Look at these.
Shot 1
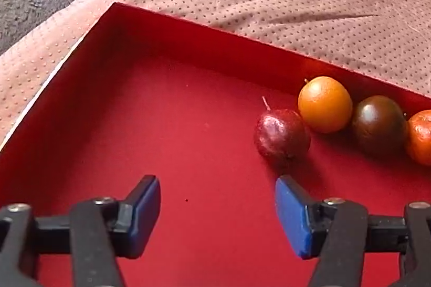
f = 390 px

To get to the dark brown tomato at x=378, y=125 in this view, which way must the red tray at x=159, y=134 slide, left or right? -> Right
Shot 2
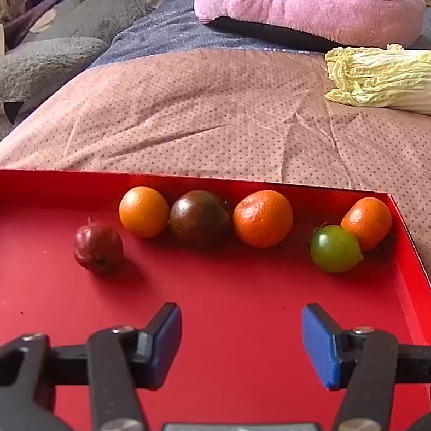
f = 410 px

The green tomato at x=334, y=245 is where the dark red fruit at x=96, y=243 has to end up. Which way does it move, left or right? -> Right
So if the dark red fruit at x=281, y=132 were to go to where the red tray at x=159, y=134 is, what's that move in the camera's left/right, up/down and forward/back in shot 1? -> Left by 2.7 inches, down by 0.1 inches and forward by 0.7 inches
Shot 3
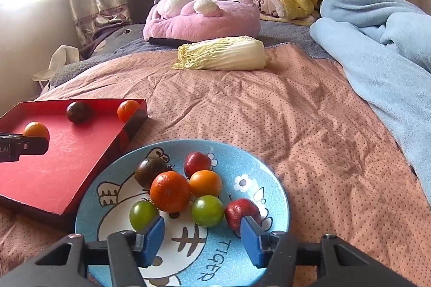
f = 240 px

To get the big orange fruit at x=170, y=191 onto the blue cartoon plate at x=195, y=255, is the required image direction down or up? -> Down
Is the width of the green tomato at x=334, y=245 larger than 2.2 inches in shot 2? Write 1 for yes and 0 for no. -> 0
